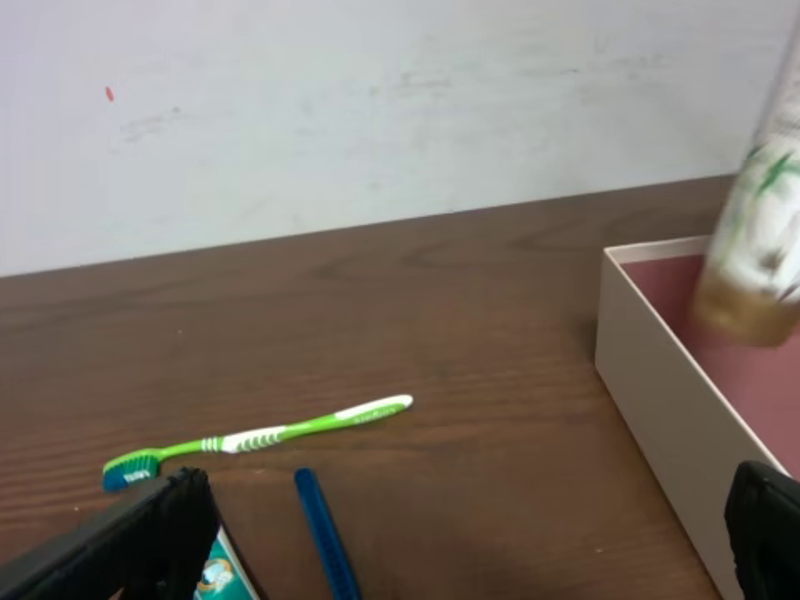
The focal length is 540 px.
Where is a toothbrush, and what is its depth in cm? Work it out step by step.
Position in the image: (132, 467)
Opposite edges: (104, 476), (403, 395)
Apparent size = √((403 - 104)² + (476 - 395)²) = 310 px
Physical size ≈ 18.0 cm
Depth = focal length × physical size / apparent size = 540 × 18.0 / 310 = 31.4 cm
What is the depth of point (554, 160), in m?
0.61
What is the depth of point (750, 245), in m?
0.22
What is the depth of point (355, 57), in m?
0.52
